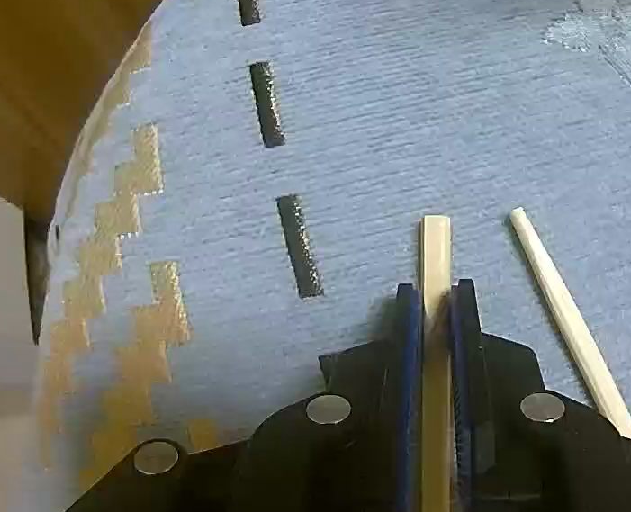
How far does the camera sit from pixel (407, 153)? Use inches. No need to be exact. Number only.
5
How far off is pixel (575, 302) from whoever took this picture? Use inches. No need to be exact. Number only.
5
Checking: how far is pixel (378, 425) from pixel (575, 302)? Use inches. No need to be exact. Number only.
3
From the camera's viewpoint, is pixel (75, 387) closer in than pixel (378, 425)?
no
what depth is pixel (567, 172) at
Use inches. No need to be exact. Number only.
5
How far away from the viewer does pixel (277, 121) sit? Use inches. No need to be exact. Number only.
6
